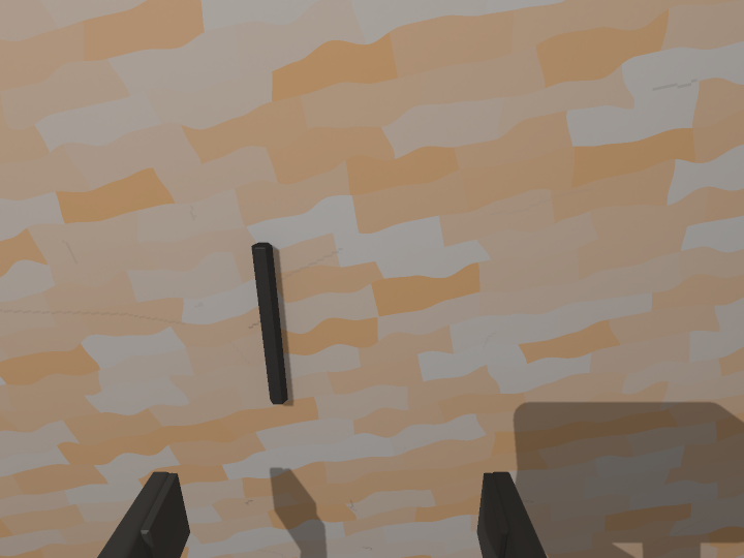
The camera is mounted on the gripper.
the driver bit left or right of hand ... left
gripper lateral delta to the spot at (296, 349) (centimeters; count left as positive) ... +1.3
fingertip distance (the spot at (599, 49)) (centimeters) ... 11.9
